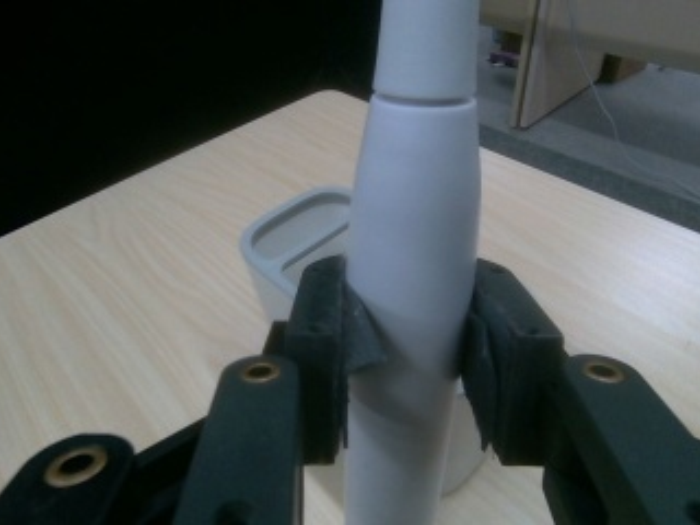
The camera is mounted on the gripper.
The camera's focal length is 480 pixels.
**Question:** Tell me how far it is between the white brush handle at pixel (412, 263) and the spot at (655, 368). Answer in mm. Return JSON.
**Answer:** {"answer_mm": 297}

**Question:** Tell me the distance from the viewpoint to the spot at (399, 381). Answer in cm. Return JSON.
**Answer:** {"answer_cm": 9.2}

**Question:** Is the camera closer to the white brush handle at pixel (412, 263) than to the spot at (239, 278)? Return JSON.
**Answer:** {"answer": true}

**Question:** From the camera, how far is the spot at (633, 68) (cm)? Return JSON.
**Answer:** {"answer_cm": 201.2}

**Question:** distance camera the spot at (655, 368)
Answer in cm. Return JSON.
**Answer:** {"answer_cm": 30.3}

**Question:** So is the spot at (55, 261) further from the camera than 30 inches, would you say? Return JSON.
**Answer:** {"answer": false}

